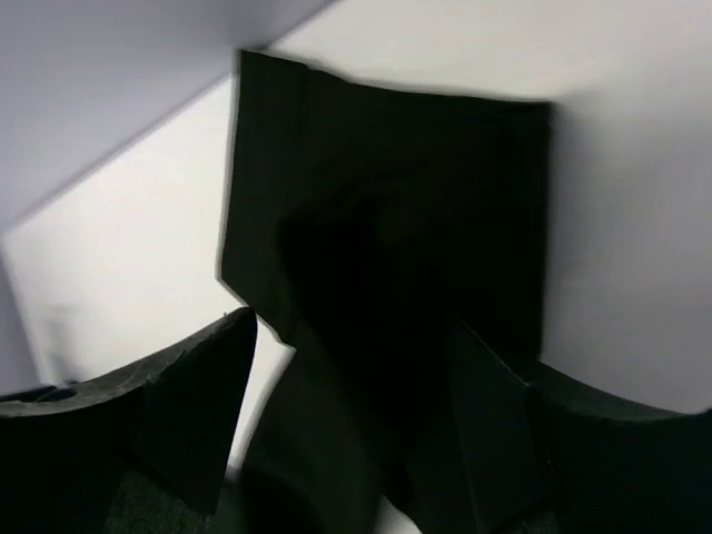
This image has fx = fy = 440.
1. What distance is the sleeve @ x=389, y=167 from the camera at, in inches? Number only.
5.6
2. how far apart the point at x=496, y=61 and the sleeve @ x=389, y=167
[inches] Number only.
1.7
3. I'd like to know which is nearer the camera: the point at x=675, y=448 or the point at x=496, y=61.
point at x=675, y=448
4. Compute the depth difference, the point at x=260, y=217 minus the point at x=557, y=500. [inches] Number only.
5.3
5. From where this photo was taken, how far away is the point at x=261, y=270, in inches? Number only.
8.2
